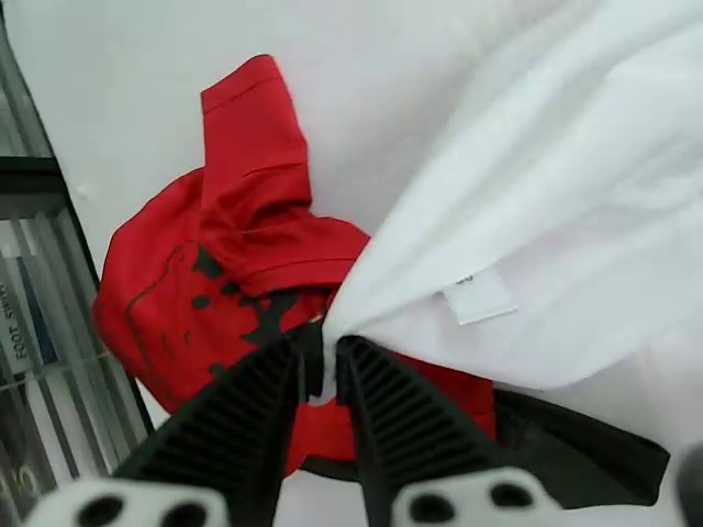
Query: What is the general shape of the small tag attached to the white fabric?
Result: Roughly rectangular
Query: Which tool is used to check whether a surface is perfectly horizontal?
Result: A spirit level
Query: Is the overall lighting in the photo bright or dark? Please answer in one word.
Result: Bright
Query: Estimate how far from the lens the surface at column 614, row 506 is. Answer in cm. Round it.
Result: 27
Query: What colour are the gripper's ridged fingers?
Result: The gripper's ridged fingers are black.
